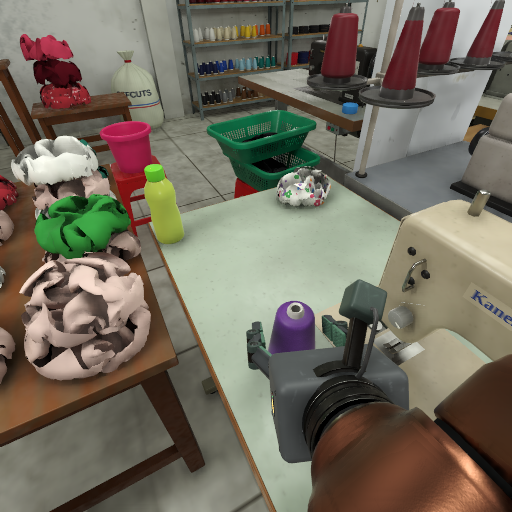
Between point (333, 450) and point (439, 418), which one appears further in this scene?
point (333, 450)

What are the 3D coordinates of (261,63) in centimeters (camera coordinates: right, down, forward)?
(7.0, -246.2, 383.2)

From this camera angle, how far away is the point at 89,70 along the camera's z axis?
333.6 centimetres

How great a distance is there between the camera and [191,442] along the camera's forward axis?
2.753 feet

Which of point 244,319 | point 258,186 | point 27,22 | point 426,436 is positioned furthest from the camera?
point 27,22

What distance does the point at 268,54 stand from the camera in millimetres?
4086

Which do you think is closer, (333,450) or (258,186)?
(333,450)

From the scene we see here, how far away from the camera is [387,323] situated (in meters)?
0.403

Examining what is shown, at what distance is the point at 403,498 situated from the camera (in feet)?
0.356

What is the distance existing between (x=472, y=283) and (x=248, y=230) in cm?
48.8

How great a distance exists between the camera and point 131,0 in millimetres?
3167

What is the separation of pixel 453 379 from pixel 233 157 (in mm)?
1309

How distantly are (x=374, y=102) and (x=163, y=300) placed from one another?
1334 mm

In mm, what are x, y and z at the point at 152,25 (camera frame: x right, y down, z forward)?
(-1138, -2535, 3295)

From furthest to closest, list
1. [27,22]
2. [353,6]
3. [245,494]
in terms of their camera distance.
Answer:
[353,6] → [27,22] → [245,494]

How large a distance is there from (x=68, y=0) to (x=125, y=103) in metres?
1.469

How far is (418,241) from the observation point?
31.7 centimetres

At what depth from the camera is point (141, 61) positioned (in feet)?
11.505

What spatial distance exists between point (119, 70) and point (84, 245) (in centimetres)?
340.8

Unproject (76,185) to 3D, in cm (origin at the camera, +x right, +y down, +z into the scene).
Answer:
(-48.0, -18.8, 80.1)

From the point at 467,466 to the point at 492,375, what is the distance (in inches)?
1.64

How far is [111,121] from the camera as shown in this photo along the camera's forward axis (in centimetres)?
371.3

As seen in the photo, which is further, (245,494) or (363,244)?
(245,494)
